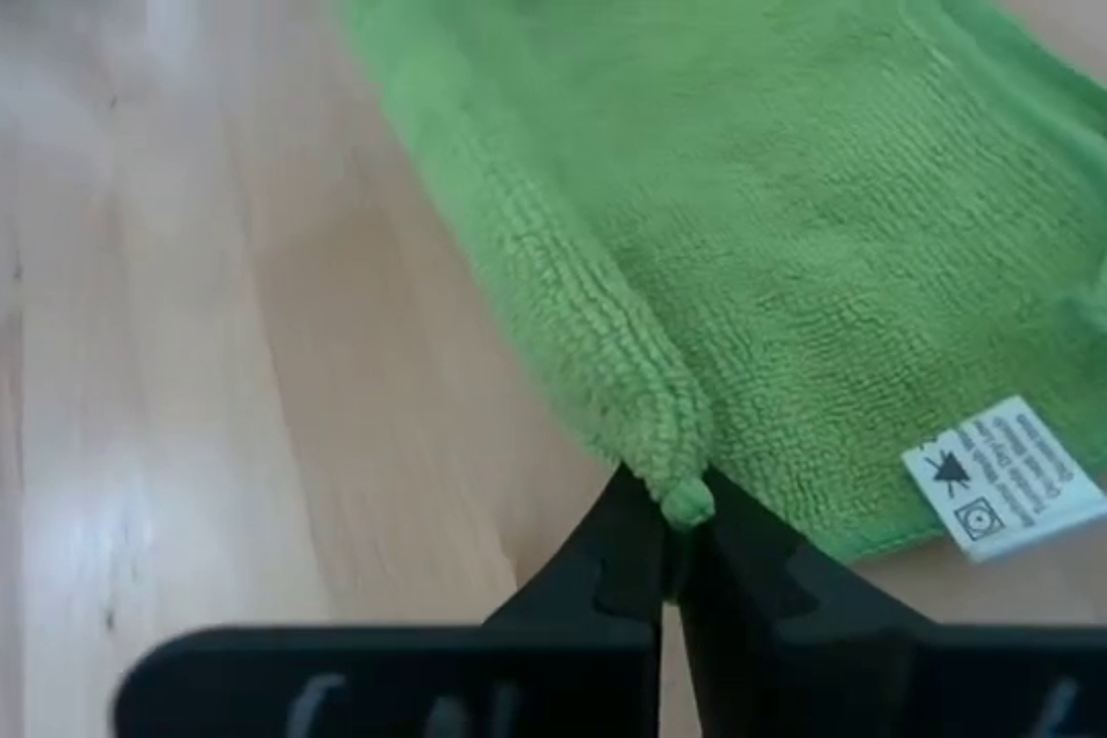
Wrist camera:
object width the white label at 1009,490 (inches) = 1
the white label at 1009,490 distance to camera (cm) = 11
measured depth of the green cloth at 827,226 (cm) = 14
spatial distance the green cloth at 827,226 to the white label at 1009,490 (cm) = 6
